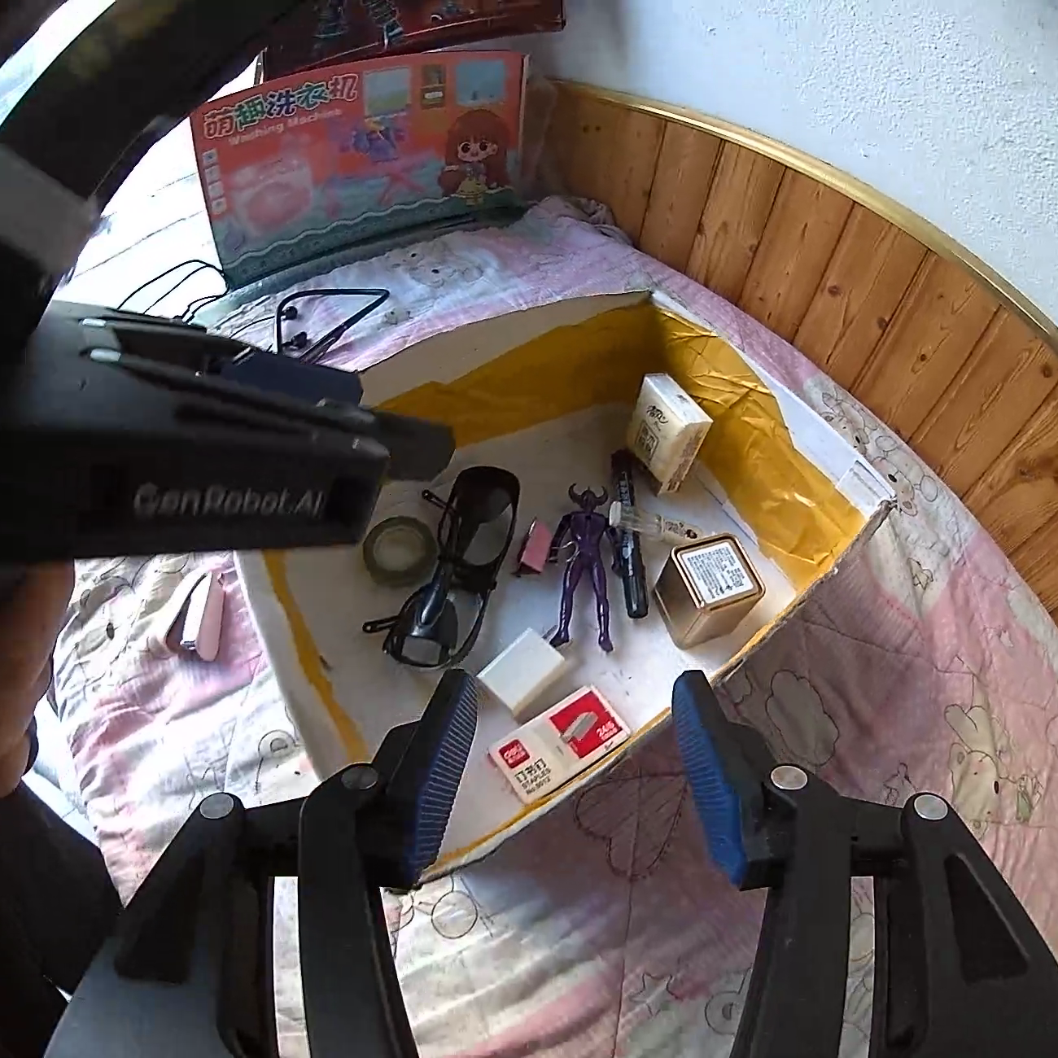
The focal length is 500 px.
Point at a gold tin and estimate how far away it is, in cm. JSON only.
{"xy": [706, 589], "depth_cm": 27.3}
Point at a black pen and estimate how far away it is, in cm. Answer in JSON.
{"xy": [629, 563], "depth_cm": 32.1}
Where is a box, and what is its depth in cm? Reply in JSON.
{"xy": [534, 391], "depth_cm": 34.1}
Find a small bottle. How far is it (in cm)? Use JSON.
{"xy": [634, 519], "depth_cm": 33.9}
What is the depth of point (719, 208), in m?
0.491
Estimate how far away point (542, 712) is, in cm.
26.0
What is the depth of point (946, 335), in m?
0.366
